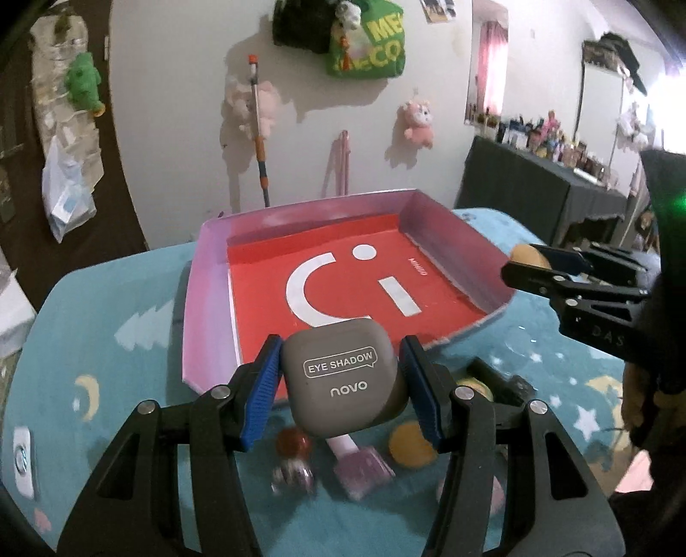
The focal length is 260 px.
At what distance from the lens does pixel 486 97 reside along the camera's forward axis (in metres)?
1.086

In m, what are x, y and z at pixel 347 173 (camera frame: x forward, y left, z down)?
(1.191, -0.029, -0.472)

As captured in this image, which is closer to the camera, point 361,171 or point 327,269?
point 327,269

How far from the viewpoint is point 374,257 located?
0.352m

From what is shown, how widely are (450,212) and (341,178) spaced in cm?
96.2

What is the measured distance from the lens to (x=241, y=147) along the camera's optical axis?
1008 millimetres

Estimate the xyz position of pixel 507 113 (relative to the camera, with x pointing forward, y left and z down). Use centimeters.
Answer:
(116.4, -102.3, -98.2)

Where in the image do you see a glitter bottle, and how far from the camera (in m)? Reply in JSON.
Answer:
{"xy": [294, 461], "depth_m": 0.144}

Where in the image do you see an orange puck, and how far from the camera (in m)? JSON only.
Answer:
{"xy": [412, 441], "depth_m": 0.159}

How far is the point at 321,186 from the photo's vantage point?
1236mm

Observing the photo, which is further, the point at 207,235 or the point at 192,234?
the point at 192,234

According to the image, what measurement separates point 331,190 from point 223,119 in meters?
0.625

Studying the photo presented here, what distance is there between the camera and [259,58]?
0.773 metres

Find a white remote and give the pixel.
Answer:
(22, 459)

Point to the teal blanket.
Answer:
(107, 343)

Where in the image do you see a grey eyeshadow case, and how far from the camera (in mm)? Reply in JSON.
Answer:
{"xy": [343, 375], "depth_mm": 97}

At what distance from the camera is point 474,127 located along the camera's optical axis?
1.203 m

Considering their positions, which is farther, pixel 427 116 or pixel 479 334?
pixel 427 116

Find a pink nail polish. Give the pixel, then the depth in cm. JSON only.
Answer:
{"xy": [360, 463], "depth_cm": 14.7}

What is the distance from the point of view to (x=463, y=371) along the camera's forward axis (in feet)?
0.723

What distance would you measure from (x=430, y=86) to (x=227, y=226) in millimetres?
1256

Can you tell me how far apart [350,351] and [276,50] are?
118.3 centimetres

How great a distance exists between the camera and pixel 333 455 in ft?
0.544
